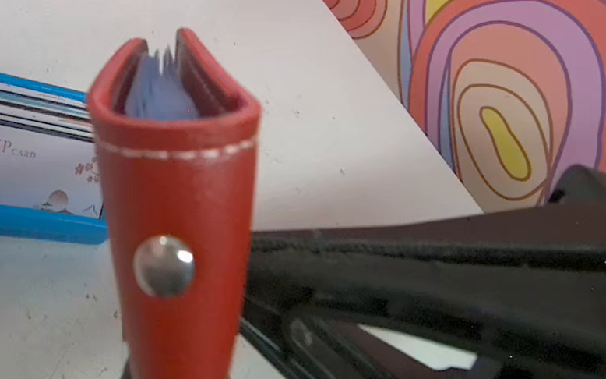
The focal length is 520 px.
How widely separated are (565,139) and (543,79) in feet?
0.231

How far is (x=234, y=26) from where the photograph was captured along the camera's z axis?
1.883ft

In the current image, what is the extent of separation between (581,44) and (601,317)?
0.664 m

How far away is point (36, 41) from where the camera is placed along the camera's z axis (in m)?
0.373

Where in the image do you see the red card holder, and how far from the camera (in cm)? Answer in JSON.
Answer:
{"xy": [177, 197], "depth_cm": 5.8}

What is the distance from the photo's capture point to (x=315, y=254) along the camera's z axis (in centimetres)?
11.3

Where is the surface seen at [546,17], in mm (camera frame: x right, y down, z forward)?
(280, -199, 696)

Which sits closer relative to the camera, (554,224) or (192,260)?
(192,260)

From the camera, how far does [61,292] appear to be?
0.301 meters

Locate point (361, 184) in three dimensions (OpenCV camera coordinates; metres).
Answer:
(0.053, -0.009, 0.575)

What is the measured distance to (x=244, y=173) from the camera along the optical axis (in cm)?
6.2

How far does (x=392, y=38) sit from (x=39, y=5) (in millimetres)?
543

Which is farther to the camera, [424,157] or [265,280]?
[424,157]

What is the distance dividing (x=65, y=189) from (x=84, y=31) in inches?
7.11

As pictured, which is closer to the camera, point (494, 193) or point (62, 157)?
point (62, 157)

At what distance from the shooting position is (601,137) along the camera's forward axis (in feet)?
2.296

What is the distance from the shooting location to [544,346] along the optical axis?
0.106 meters

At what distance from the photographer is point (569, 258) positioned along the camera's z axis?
11.7 centimetres
